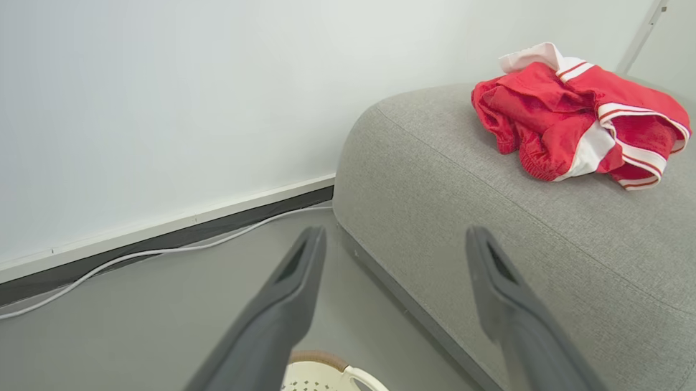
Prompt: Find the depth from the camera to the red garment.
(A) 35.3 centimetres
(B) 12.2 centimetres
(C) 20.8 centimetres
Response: A

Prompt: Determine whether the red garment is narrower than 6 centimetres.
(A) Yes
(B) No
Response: B

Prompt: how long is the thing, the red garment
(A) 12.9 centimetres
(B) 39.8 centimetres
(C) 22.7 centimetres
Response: C

